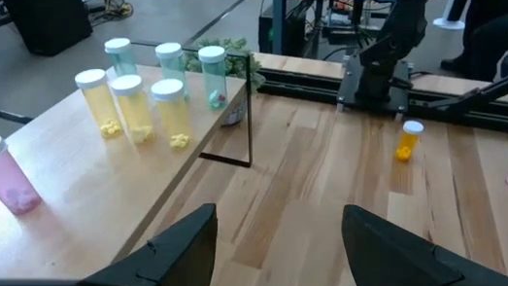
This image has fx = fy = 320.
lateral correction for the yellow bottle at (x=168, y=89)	left
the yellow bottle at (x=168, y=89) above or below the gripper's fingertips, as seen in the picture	above
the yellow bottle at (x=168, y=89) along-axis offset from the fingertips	0.173 meters
